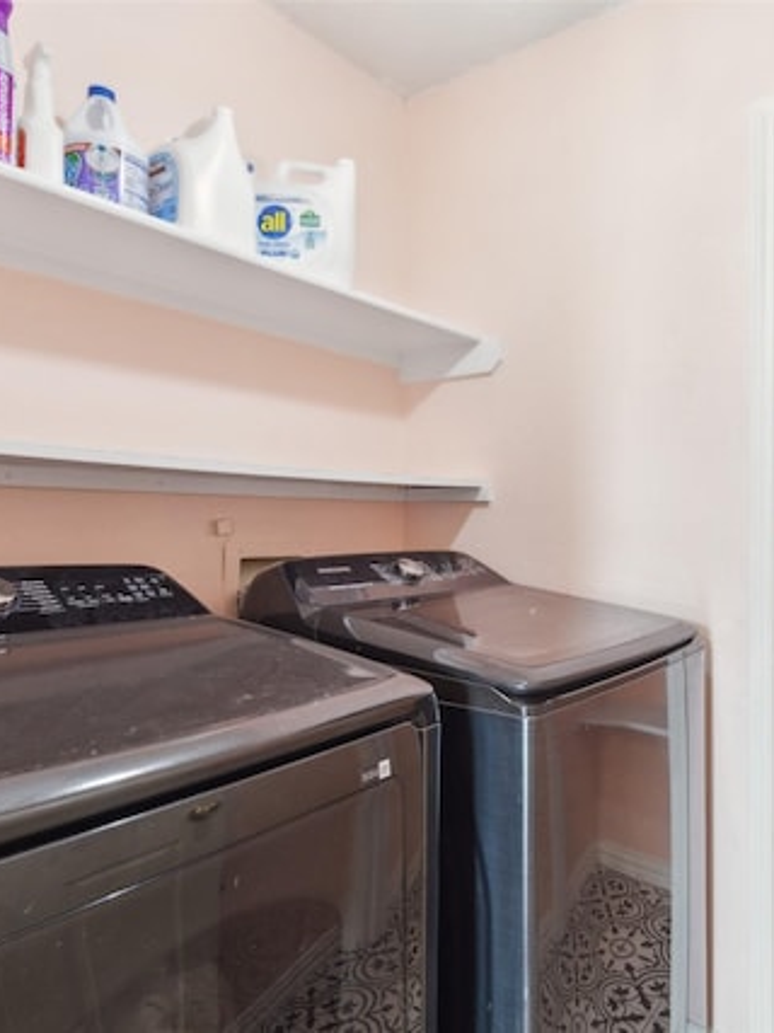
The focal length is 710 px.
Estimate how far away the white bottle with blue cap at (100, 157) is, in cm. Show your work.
Endpoints: (105, 86), (105, 200)
Physical size ≈ 20.5 cm
Size in pixels = 200 − 86 = 114 px
Depth = focal length × physical size ÷ size in pixels = 710 × 20.5 ÷ 114 = 127.7 cm
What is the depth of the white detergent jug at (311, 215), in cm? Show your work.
Endpoints: (344, 158), (344, 286)
Physical size ≈ 28.6 cm
Size in pixels = 286 − 158 = 128 px
Depth = focal length × physical size ÷ size in pixels = 710 × 28.6 ÷ 128 = 158.6 cm
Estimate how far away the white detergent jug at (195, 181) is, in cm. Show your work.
Endpoints: (219, 107), (219, 245)
Physical size ≈ 27.1 cm
Size in pixels = 245 − 107 = 138 px
Depth = focal length × physical size ÷ size in pixels = 710 × 27.1 ÷ 138 = 139.4 cm
